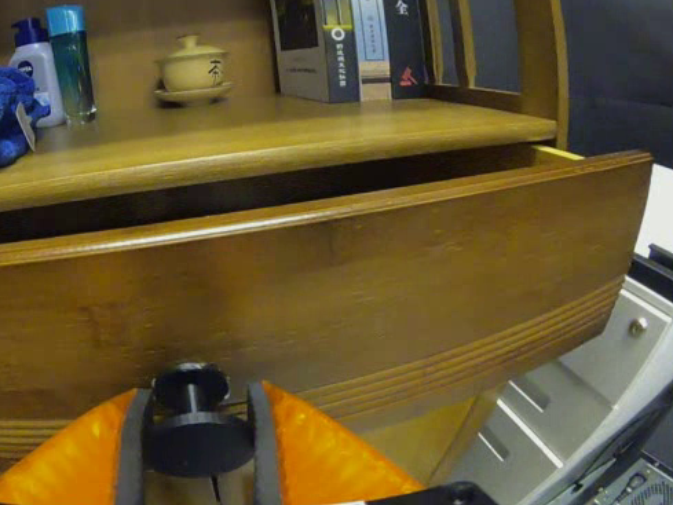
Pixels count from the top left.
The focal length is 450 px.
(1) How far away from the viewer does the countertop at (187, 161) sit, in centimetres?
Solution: 21.0 centimetres from the camera.
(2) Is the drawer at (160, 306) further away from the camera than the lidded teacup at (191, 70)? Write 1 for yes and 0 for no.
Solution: 0
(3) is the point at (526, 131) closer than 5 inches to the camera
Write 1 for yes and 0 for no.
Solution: 0
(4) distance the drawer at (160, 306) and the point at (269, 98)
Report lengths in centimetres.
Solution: Around 41.7 centimetres.
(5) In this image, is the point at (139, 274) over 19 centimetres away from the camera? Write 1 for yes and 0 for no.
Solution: 0
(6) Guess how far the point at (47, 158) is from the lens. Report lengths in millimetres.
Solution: The depth is 237 millimetres.
